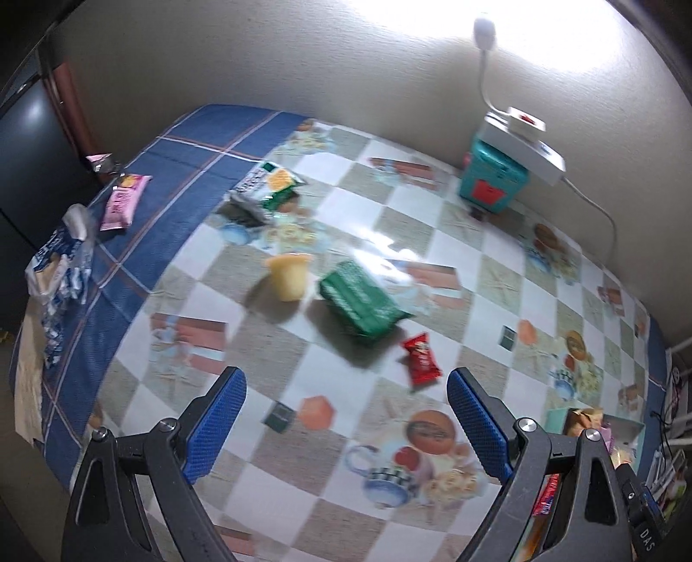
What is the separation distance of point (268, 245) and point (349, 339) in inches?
5.08

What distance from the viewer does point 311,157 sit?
33.3cm

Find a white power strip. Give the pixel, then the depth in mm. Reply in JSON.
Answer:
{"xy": [526, 145], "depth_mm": 219}

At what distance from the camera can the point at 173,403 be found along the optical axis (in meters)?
0.194

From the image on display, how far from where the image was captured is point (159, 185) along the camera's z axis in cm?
29.9

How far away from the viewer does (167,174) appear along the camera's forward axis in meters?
0.309

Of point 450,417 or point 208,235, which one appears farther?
point 208,235

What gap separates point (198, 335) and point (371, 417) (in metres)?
0.174

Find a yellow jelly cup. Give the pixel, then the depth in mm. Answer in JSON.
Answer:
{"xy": [288, 276], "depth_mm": 222}

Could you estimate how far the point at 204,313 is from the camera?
0.232 meters

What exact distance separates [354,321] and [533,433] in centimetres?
16.8

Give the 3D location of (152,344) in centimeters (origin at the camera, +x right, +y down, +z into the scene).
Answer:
(-19.3, 4.7, 21.2)

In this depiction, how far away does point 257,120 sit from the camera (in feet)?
1.221

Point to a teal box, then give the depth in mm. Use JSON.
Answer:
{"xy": [491, 175], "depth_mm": 269}

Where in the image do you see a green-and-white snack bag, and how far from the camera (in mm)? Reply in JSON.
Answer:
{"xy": [266, 185], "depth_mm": 270}

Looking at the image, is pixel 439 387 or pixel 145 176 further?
pixel 145 176

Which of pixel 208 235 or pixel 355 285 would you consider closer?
pixel 355 285

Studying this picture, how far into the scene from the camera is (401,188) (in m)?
0.322

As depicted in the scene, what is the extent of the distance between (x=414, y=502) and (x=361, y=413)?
0.101 metres

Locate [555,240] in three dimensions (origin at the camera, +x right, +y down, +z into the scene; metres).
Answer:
(0.336, -0.091, 0.320)

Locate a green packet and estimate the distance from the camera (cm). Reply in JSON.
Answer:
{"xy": [361, 299], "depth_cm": 22.6}

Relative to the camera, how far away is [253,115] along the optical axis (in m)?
0.381

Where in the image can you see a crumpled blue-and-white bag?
[59,264]
